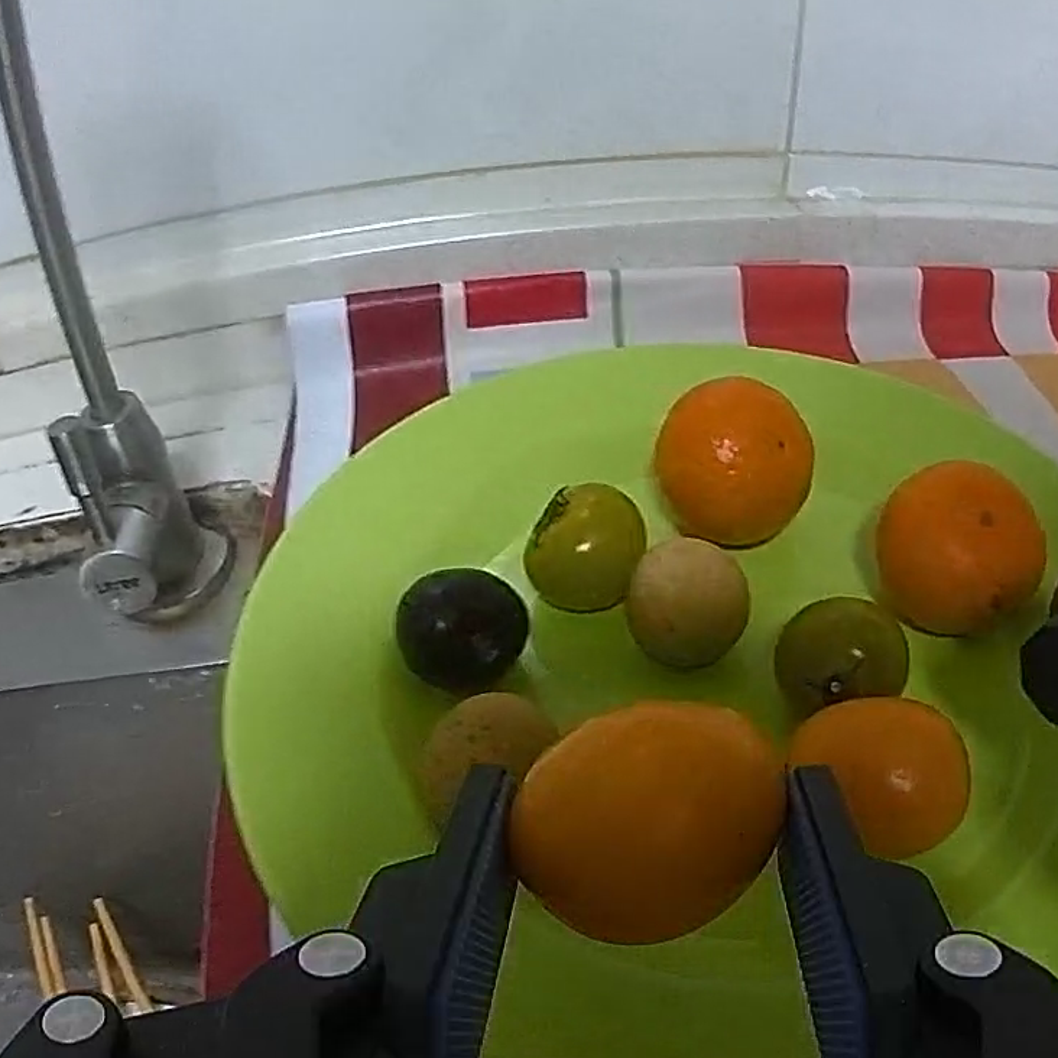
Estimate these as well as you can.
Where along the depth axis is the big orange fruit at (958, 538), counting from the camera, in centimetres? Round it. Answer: Maybe 19 cm.
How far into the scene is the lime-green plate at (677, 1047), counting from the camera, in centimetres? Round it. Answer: Roughly 13 cm from the viewpoint.
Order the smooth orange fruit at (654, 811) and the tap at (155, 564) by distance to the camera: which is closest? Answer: The smooth orange fruit is nearer.
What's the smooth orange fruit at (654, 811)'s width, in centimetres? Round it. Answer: I'd estimate 3 cm.
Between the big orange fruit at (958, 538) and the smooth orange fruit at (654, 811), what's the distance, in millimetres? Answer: Approximately 112 mm.
